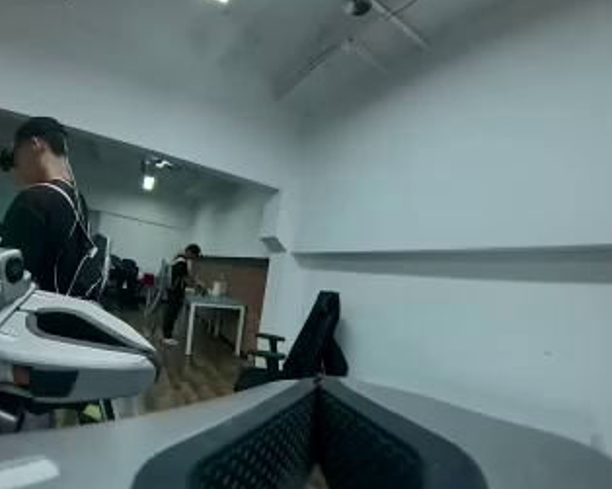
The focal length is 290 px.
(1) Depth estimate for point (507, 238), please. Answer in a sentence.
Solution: The z-distance from the camera to point (507, 238) is 4.2 ft.
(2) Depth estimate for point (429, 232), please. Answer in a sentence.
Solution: The z-distance from the camera to point (429, 232) is 5.7 ft.
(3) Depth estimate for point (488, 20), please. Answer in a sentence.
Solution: The z-distance from the camera to point (488, 20) is 4.9 ft.
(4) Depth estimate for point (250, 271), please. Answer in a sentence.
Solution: The z-distance from the camera to point (250, 271) is 15.7 ft.
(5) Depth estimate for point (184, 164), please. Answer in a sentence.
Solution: The z-distance from the camera to point (184, 164) is 9.7 ft.
